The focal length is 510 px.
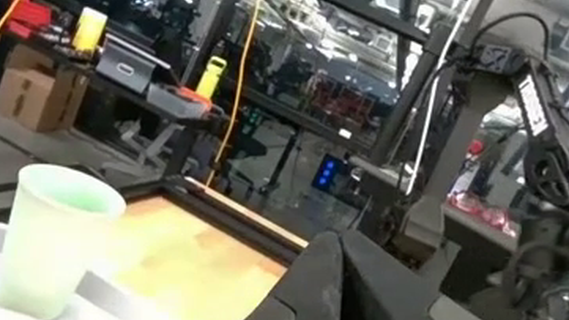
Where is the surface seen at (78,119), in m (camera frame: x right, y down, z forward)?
(-1.364, -0.270, 3.372)

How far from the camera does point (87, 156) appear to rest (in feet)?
10.15

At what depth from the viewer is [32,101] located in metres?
3.13

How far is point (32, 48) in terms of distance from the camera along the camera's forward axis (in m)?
2.08

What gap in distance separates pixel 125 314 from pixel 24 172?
15.2cm

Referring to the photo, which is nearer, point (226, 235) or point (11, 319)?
point (11, 319)

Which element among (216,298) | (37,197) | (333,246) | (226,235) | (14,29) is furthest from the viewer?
(14,29)

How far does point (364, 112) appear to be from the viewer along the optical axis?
134.38 inches

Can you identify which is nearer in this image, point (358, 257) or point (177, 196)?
point (358, 257)

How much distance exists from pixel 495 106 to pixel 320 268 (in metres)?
0.72

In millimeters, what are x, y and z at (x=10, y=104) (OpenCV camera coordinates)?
(-1700, -341, 3157)

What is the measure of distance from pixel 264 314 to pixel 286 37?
135.51 inches

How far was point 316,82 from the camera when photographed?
11.223ft

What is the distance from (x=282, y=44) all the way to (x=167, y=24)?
77.8 centimetres

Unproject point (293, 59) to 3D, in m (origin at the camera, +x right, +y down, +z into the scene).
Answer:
(0.063, -0.671, 3.417)

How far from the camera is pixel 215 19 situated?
3.23 metres

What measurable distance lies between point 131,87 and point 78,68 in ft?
0.87

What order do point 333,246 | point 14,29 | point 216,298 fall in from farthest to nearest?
point 14,29
point 216,298
point 333,246

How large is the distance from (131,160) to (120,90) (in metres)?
1.16

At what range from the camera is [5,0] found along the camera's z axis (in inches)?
77.93

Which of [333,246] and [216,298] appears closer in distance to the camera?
[333,246]

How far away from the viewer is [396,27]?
3.26 m

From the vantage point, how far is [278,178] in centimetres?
347.6
